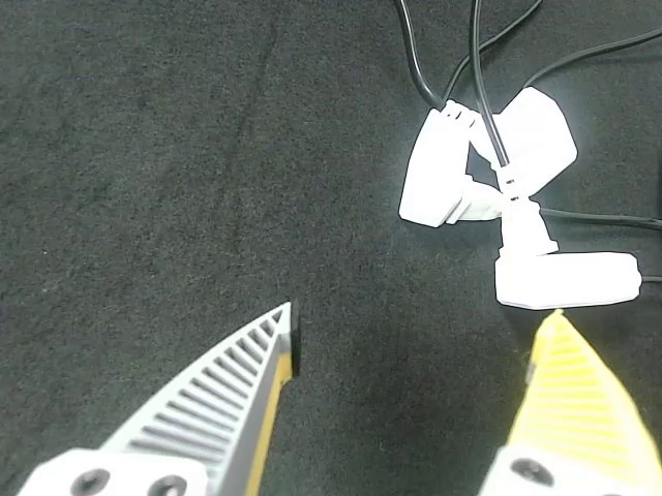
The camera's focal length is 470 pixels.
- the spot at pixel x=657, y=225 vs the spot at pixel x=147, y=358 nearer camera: spot at pixel x=147, y=358
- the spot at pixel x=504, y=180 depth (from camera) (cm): 21
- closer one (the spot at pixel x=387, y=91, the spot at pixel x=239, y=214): spot at pixel x=239, y=214
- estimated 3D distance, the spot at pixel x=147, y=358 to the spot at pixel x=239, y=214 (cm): 7
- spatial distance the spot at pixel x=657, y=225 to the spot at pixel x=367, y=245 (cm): 14
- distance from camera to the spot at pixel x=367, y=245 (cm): 21
